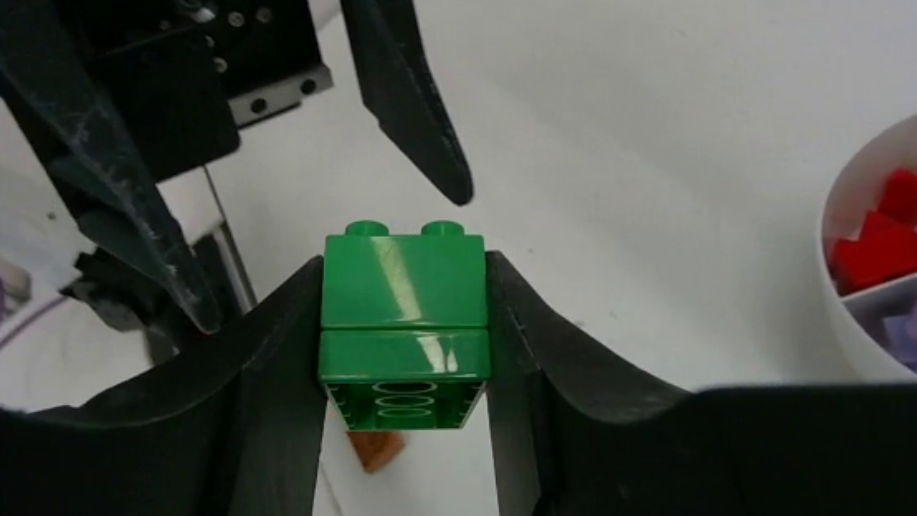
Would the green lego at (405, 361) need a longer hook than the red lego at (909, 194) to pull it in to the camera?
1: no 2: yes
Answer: 1
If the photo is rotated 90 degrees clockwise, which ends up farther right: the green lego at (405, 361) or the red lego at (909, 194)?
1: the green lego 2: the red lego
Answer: 2
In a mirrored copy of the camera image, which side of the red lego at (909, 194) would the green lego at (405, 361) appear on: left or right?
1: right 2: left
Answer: 1
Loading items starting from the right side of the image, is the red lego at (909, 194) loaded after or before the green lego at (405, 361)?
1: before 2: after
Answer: 1
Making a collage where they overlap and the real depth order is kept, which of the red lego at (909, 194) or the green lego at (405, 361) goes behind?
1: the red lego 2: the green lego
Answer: 1
